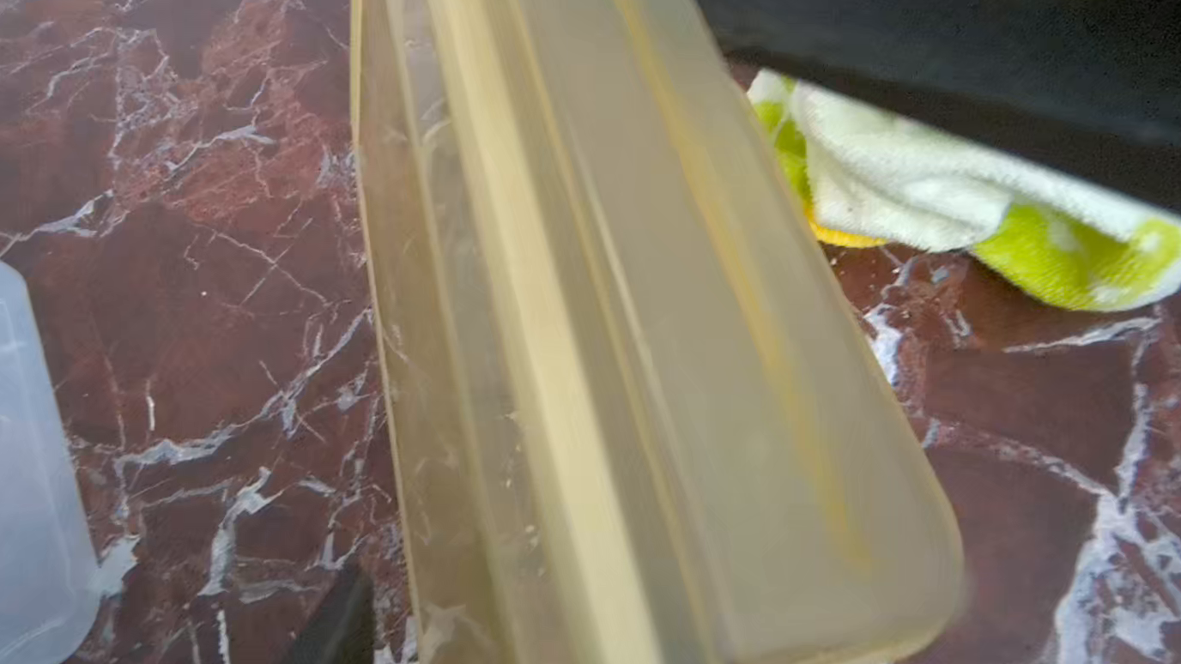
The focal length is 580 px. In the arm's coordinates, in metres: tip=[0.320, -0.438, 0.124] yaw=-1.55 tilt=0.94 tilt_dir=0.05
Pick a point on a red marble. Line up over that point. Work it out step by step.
Red marble: at (93, 89)
Spot straight below the gripper: (525, 594)
Offset right in the picture ~ -0.222 m
Offset up in the picture ~ 0.219 m
Picture right, in the arm's axes = (cos(yaw), sin(yaw)) = (cos(-1.55), sin(-1.55)) = (0.021, -1.000)
Picture up, in the arm's axes = (-sin(yaw), cos(yaw)) = (1.000, 0.021)
Move = offset right * picture right + offset up * picture up = -0.222 * (0.021, -1.000) + 0.219 * (1.000, 0.021) = (0.214, 0.227) m
Target = tip + move = (0.320, -0.438) + (0.214, 0.227) = (0.534, -0.211) m
Distance to move = sqrt(0.214**2 + 0.227**2) = 0.312 m
Lined up to begin with (within 0.02 m)? 0.312 >= 0.02, so no
